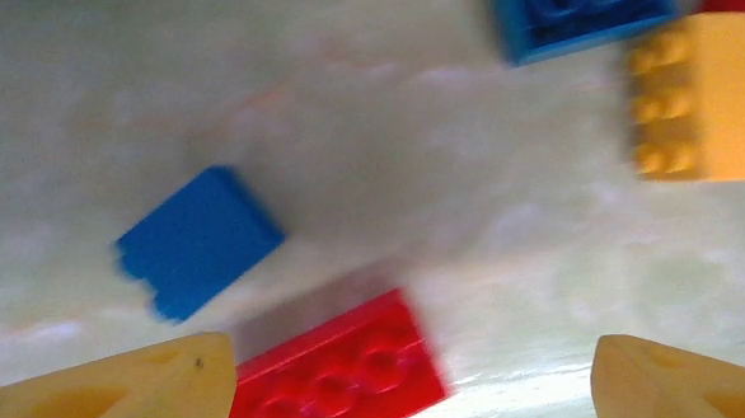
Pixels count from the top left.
- If the orange-yellow lego seen at (699,106) is struck on the side facing toward the red lego seen at (318,394), which way does it get knocked from the camera's view, right or left? Answer in JSON.
- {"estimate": "right"}
- After rotating the picture a whole turn, is the orange-yellow lego seen at (699,106) on the right or left of the red lego seen at (318,394)? Answer in JSON.
- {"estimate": "right"}
- If you swept your eyes up from the bottom edge of the picture, which of the red lego seen at (318,394) or the orange-yellow lego seen at (699,106) would you come to first? Answer in JSON.
- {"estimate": "the red lego"}
